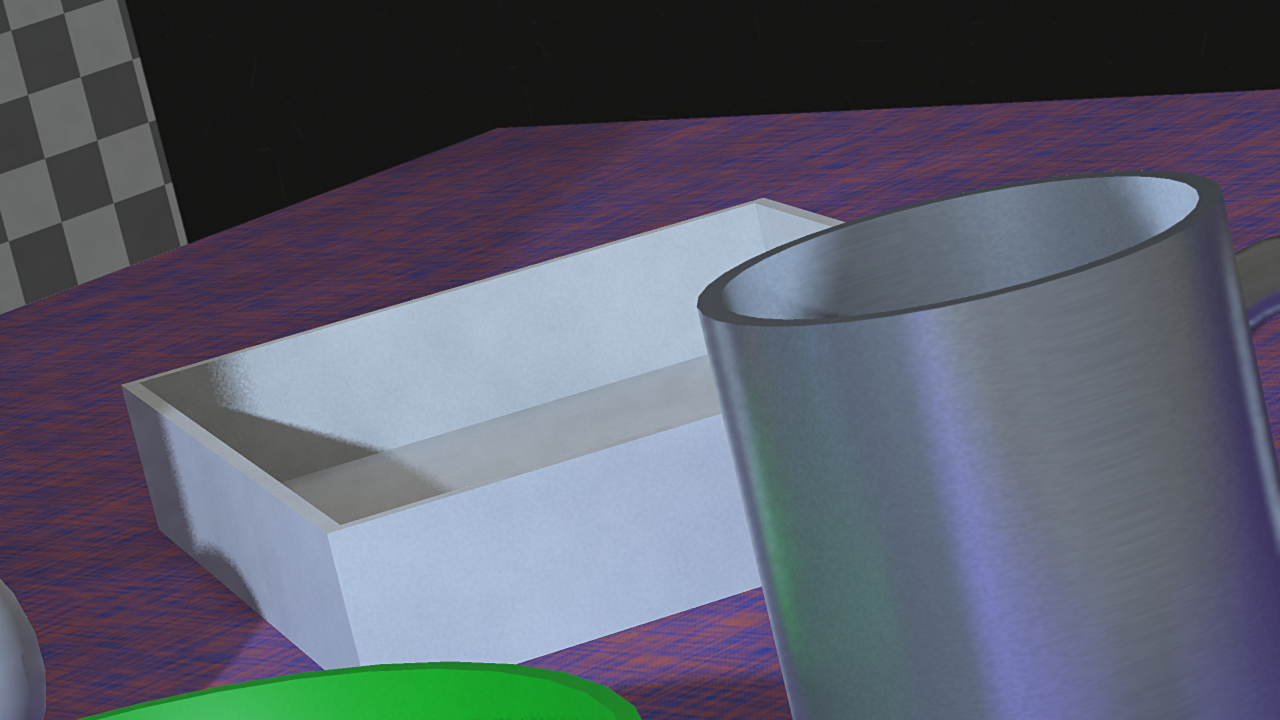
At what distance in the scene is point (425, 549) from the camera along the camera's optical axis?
0.764 metres

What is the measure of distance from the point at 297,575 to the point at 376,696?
0.569 feet

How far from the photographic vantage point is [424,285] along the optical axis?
1142 mm

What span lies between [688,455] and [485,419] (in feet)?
0.600

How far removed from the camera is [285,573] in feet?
2.650

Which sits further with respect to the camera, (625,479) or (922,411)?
(625,479)

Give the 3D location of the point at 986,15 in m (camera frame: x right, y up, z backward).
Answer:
(0.341, 0.339, -4.266)

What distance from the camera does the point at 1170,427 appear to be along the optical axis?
531 mm

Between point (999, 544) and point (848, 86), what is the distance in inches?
144.23

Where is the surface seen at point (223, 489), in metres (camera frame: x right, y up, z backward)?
(-0.081, -0.025, -0.846)

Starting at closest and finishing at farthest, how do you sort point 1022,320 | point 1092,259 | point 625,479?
point 1022,320 < point 1092,259 < point 625,479

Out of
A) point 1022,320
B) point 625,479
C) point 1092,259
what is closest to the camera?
point 1022,320

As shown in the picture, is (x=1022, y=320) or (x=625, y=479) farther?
(x=625, y=479)

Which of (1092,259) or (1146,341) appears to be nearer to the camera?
(1146,341)

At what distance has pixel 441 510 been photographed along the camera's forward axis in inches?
30.07

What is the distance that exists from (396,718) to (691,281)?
35.1 cm

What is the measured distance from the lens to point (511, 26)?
3.961 meters

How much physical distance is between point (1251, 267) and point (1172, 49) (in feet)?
12.711

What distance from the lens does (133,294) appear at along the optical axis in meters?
1.230

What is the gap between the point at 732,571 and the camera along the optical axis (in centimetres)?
78.3

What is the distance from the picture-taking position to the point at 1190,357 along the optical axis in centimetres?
53.3

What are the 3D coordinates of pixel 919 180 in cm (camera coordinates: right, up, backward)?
(7.3, 4.7, -112.6)

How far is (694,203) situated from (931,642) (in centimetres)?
63.9
